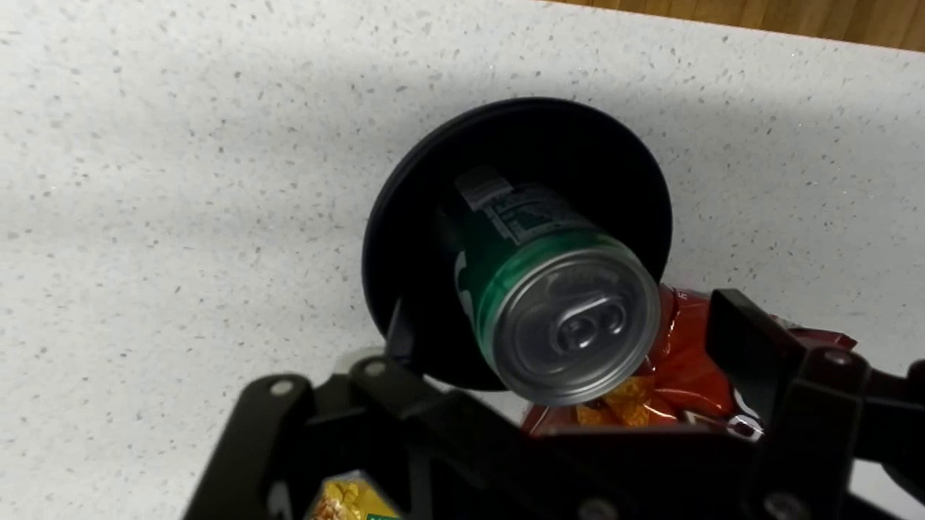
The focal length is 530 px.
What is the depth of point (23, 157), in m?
0.208
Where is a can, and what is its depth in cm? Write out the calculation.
Location: (557, 287)
Opposite edges: (483, 356), (587, 220)
Apparent size = √((587 − 483)² + (356 − 220)²) = 171 px
Real size ≈ 5.1 cm
Distance = focal length × real size / apparent size = 530 × 5.1 / 171 = 15.8 cm
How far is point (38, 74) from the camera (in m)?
0.197
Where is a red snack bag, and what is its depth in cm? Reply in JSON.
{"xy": [679, 391], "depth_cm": 27.0}
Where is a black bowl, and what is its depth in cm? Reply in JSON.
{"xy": [589, 168], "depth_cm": 20.6}
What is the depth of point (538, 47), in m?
0.228
